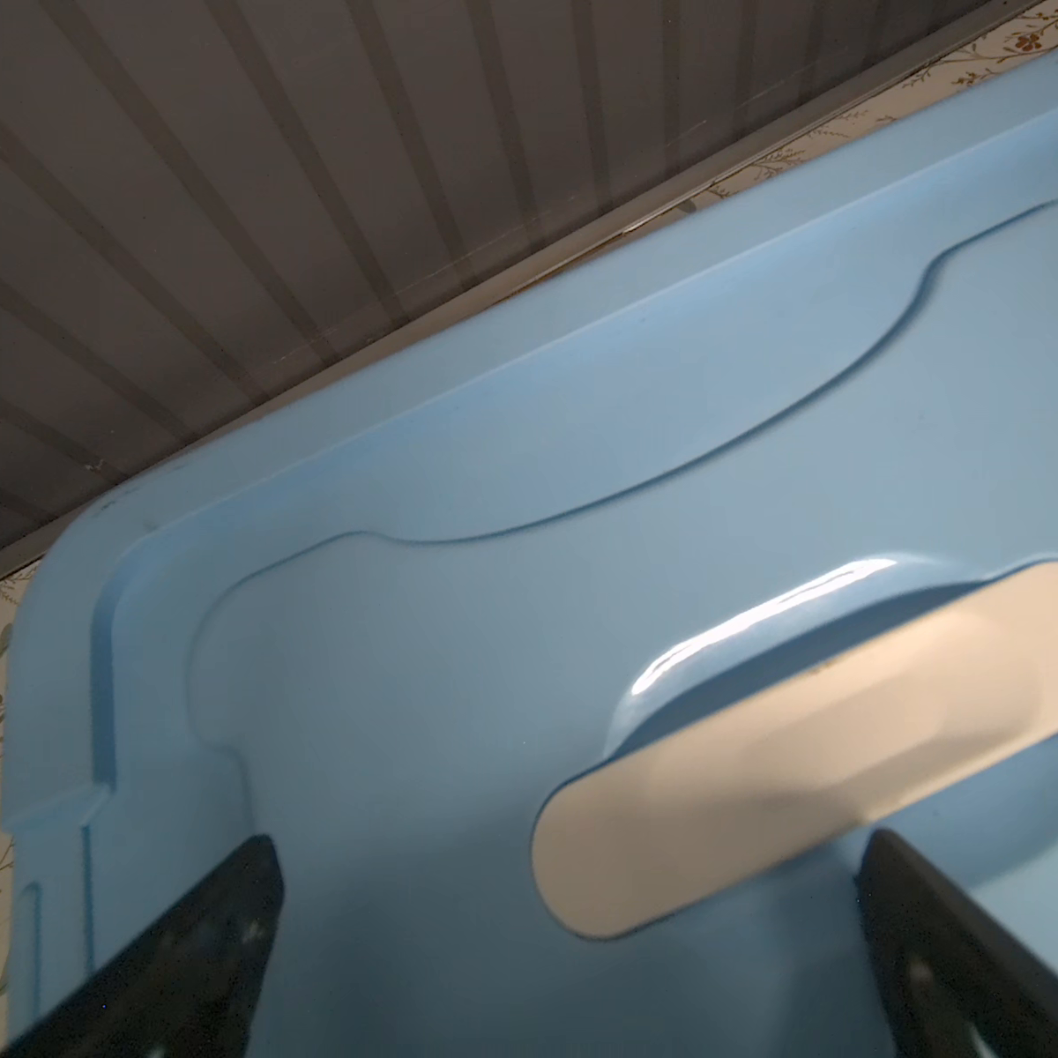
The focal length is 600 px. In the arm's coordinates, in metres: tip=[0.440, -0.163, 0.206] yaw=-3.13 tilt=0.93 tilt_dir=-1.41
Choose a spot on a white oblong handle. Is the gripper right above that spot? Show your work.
White oblong handle: at (851, 740)
Where the gripper would land: (575, 869)
Gap right in the image ≈ 0.049 m
Gap up in the image ≈ 0.019 m
Image right, in the arm's axes = (cos(yaw), sin(yaw)) = (cos(-3.13), sin(-3.13)) = (-1.000, -0.012)
Image up, in the arm's axes = (-sin(yaw), cos(yaw)) = (0.012, -1.000)
Move = gap right · image right + gap up · image up = 0.049 · (-1.000, -0.012) + 0.019 · (0.012, -1.000) = (-0.049, -0.020) m
Target = tip + move = (0.440, -0.163) + (-0.049, -0.020) = (0.391, -0.183) m
Length of the move = √((-0.049)² + (-0.020)²) = 0.053 m
Lined up (within 0.02 m)? 0.053 ≥ 0.02, so no
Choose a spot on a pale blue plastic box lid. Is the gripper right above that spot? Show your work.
Pale blue plastic box lid: at (1051, 328)
Where the gripper would land: (575, 869)
Gap right in the image ≈ 0.106 m
Gap up in the image ≈ 0.097 m
Image right, in the arm's axes = (cos(yaw), sin(yaw)) = (cos(-3.13), sin(-3.13)) = (-1.000, -0.012)
Image up, in the arm's axes = (-sin(yaw), cos(yaw)) = (0.012, -1.000)
Move = gap right · image right + gap up · image up = 0.106 · (-1.000, -0.012) + 0.097 · (0.012, -1.000) = (-0.105, -0.098) m
Target = tip + move = (0.440, -0.163) + (-0.105, -0.098) = (0.335, -0.261) m
Length of the move = √((-0.105)² + (-0.098)²) = 0.144 m
Lined up (within 0.02 m)? 0.144 ≥ 0.02, so no
